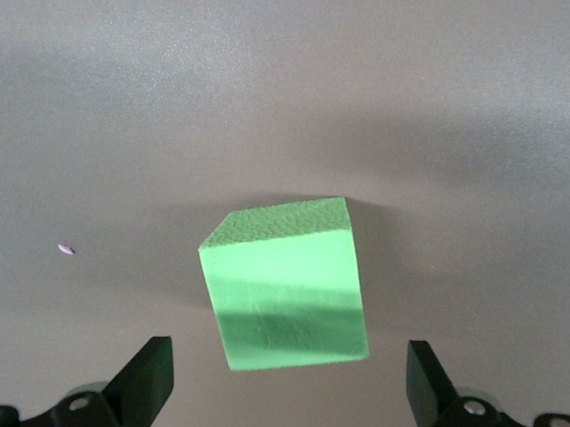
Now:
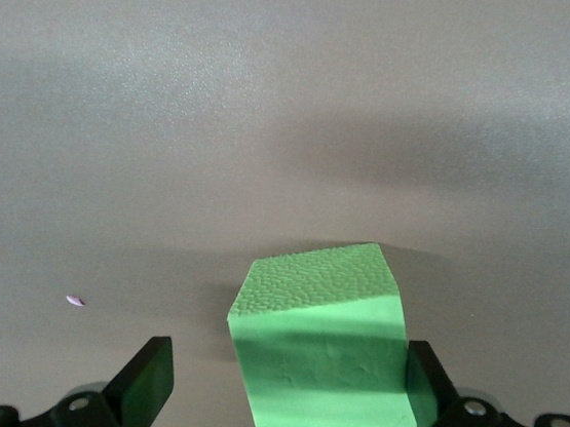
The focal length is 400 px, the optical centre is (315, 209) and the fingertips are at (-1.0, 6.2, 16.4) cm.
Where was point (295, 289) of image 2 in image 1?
[261, 229]
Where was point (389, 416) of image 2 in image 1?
[344, 343]
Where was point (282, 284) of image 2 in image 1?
[252, 226]
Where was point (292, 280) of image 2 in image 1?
[260, 223]
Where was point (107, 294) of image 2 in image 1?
[95, 243]
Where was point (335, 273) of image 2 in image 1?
[300, 217]
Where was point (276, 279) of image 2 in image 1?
[247, 223]
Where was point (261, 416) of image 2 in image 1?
[230, 343]
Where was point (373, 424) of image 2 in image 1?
[330, 351]
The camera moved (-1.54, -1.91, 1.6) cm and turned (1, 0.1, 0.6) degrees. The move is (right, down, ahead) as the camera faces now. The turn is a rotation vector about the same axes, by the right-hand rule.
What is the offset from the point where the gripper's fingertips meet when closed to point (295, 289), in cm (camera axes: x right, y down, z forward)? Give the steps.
Same point in image 1: (261, 229)
Lens distortion: small
Corrected for the turn = (261, 229) rotated by (-1, -0.1, -0.6) degrees = (260, 237)
Disparity in y = 237 - 289 = -52 px
Pixels from centre = 237 - 209 = 28 px
Depth = (focal length × move down - pixels from centre × move ahead) / disparity = (400 × (-1.91) - 28 × 1.6) / (-52) = (-764 - 44.8) / (-52) = -808.8 / (-52) = 15.6 cm
Right of the camera = (x - centre x) × depth / focal length = (295 - 315) × 15.6 / 400 = -0.8 cm
Down from the camera = (y - centre y) × depth / focal length = (289 - 209) × 15.6 / 400 = 3.1 cm
Offset = (right, down, depth) - fingertips = (-0.8, 3.1, 15.6) - (-1.0, 6.2, 16.4) = (0.2, -3.1, -0.8) cm
Between the fingers? no
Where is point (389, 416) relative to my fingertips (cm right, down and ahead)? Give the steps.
Same point in image 1: (344, 343)
Lens distortion: small
Corrected for the turn = (344, 343) rotated by (-1, -0.1, -0.6) degrees = (345, 350)
Disparity in y = 350 - 416 = -66 px
Pixels from centre = 350 - 209 = 141 px
Depth = (focal length × move down - pixels from centre × move ahead) / disparity = (400 × (-1.91) - 141 × 1.6) / (-66) = (-764 - 225.6) / (-66) = -989.6 / (-66) = 15.0 cm
Right of the camera = (x - centre x) × depth / focal length = (389 - 315) × 15.0 / 400 = 2.8 cm
Down from the camera = (y - centre y) × depth / focal length = (416 - 209) × 15.0 / 400 = 7.8 cm
Offset = (right, down, depth) - fingertips = (2.8, 7.8, 15.0) - (-1.0, 6.2, 16.4) = (3.8, 1.6, -1.4) cm
Between the fingers? maybe
